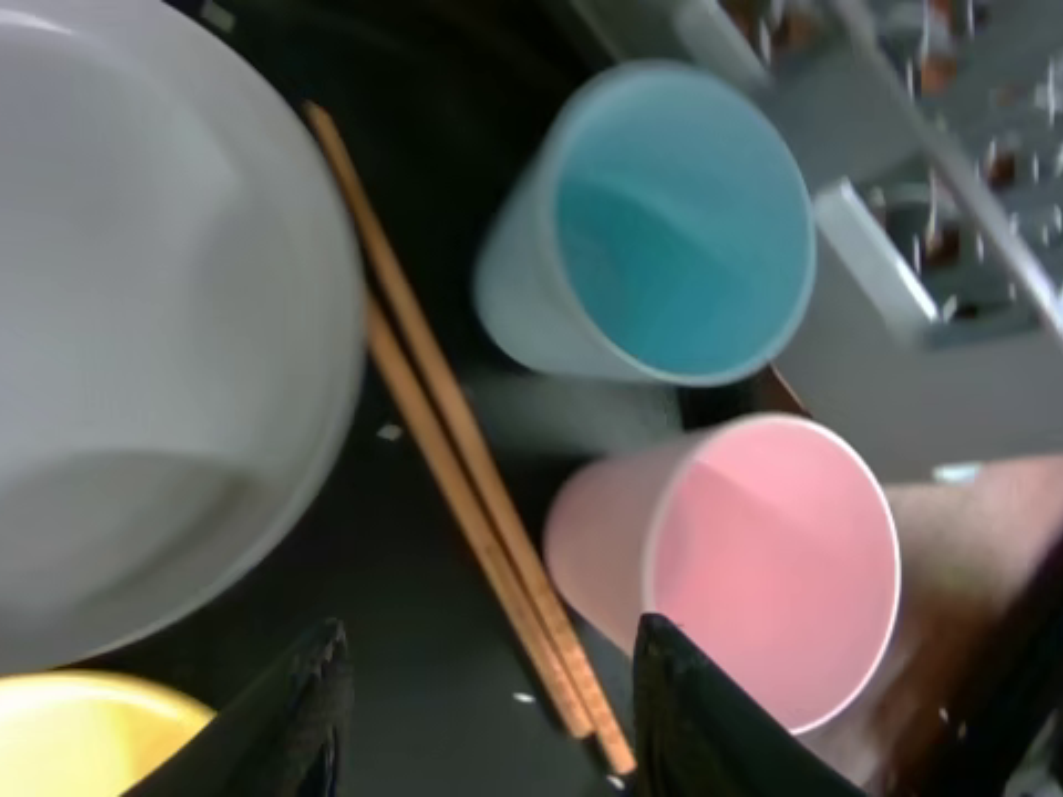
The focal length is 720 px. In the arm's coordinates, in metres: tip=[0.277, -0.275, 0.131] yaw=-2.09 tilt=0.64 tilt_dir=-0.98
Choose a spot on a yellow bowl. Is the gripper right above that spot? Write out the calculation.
Yellow bowl: at (60, 733)
Going straight down, the gripper lands at: (355, 553)
Error right in the picture ≈ -0.077 m
Error up in the picture ≈ -0.044 m
Picture right, in the arm's axes = (cos(yaw), sin(yaw)) = (cos(-2.09), sin(-2.09)) = (-0.496, -0.868)
Picture up, in the arm's axes = (-sin(yaw), cos(yaw)) = (0.868, -0.496)
Move = error right × picture right + error up × picture up = -0.077 × (-0.496, -0.868) + (-0.044) × (0.868, -0.496) = (0.000, 0.089) m
Target = tip + move = (0.277, -0.275) + (0.000, 0.089) = (0.277, -0.186) m
Distance to move = √(0.000² + 0.089²) = 0.089 m
Lined up (within 0.02 m)? 0.089 ≥ 0.02, so no
